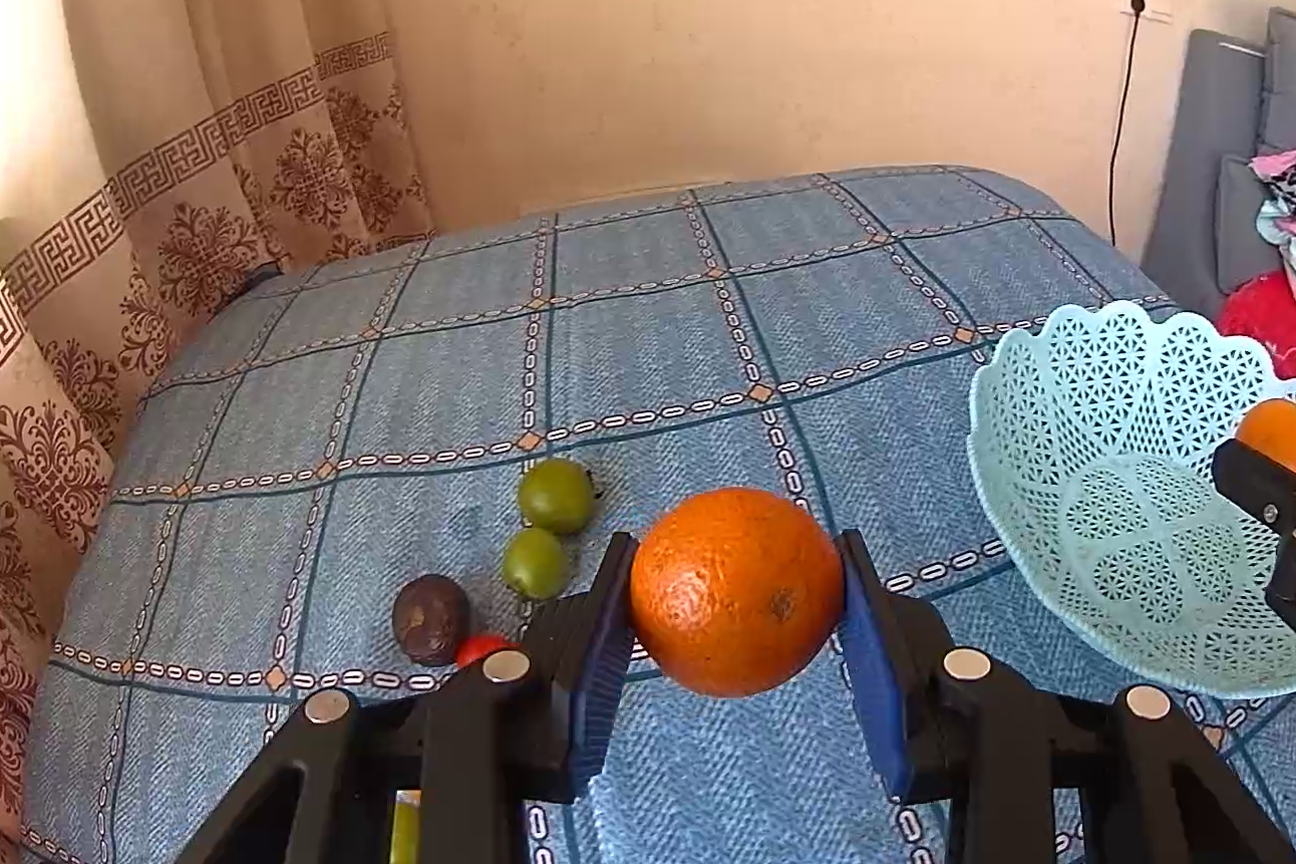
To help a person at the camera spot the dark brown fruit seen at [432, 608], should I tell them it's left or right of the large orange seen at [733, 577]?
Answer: left
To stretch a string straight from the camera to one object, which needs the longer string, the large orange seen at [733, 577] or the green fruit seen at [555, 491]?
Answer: the green fruit
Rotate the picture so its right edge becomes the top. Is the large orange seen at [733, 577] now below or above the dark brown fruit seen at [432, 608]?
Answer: above
